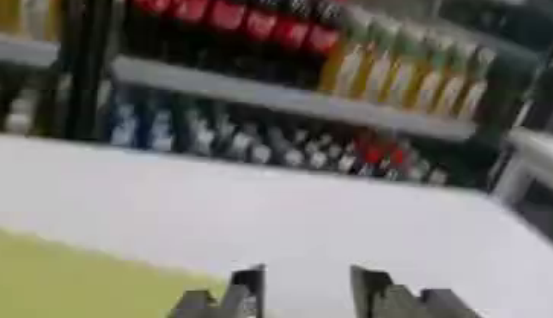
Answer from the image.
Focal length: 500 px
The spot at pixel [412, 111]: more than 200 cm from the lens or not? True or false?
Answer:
False
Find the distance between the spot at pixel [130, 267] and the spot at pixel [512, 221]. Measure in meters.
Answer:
roughly 0.484 m
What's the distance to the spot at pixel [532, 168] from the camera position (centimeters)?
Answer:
Maybe 109.1 cm.
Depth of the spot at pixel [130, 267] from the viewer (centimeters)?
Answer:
I'd estimate 32.4 cm.
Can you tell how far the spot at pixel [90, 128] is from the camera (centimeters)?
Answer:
Roughly 85.4 cm.
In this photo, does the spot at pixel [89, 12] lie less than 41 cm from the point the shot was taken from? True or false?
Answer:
False
